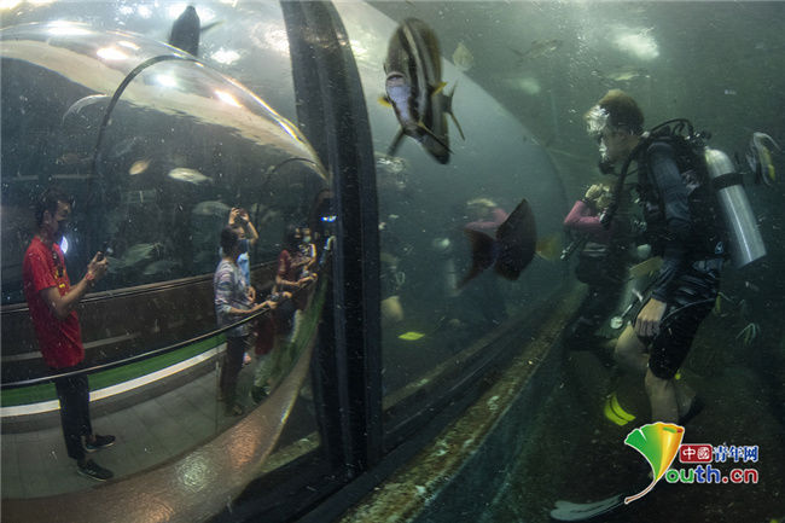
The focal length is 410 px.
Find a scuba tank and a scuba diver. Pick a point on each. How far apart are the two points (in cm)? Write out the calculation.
Scuba tank: at (715, 180), depth ~ 170.5 cm
Scuba diver: at (674, 237), depth ~ 168.2 cm
Offset in the image plane ~ 30.1 cm
Depth offset = 170.5 - 168.2 = 2.3 cm
Straight-line distance = sqrt(offset in the image plane**2 + depth offset**2) = sqrt(30.1**2 + 2.3**2) = 30.2 cm
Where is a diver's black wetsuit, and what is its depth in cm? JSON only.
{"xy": [679, 251], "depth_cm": 169.1}
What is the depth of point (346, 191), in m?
1.952
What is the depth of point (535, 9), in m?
1.962
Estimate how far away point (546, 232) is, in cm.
199.1
